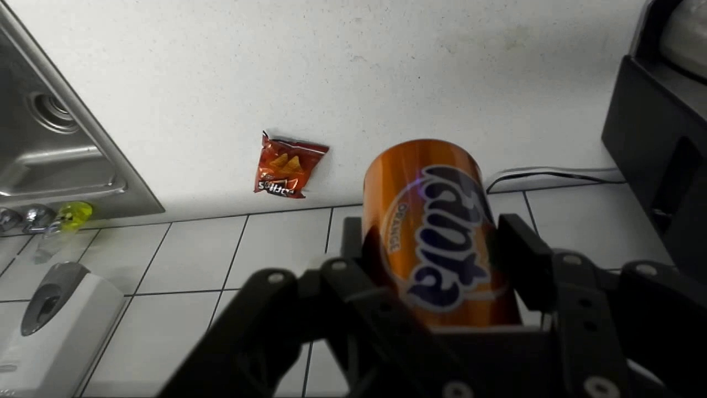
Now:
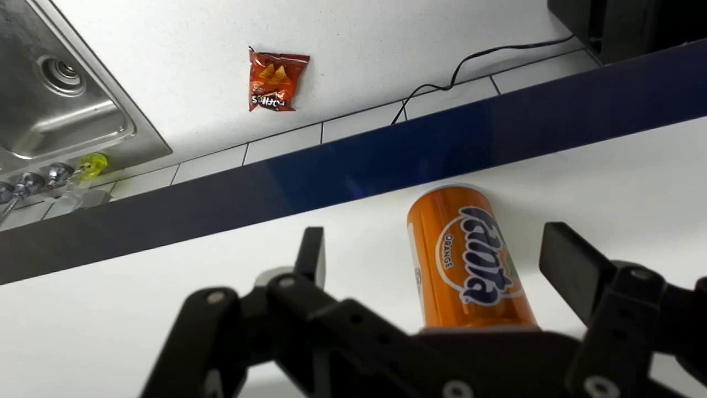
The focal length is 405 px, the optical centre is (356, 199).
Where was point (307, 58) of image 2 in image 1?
[326, 149]
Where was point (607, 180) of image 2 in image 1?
out of view
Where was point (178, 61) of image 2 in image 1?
[182, 131]
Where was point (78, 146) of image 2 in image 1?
[63, 191]
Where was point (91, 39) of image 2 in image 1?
[87, 97]
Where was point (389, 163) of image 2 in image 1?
out of view
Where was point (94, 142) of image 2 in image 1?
[80, 191]
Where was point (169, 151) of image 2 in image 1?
[161, 210]
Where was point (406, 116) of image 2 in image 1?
hidden
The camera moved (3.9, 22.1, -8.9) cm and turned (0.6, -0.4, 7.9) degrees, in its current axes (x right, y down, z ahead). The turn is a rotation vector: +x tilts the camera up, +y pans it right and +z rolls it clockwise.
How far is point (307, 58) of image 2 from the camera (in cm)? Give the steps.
Match in image 1: (326, 149)
Lens distortion: small
Corrected for the turn = (326, 149) rotated by (-0.6, 0.4, -7.9) degrees = (323, 158)
Disparity in y = 158 - 58 = 100 px
Pixels from centre = 158 - 199 = -41 px
Depth = (focal length * move down - pixels from centre * move ahead) / disparity = (405 * 22.1 - (-41) * (-8.9)) / 100 = (8950.5 - 364.9) / 100 = 8585.6 / 100 = 85.9 cm
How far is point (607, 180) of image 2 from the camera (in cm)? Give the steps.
Match in image 1: out of view, so can't triangulate
Depth ~ 25.4 cm
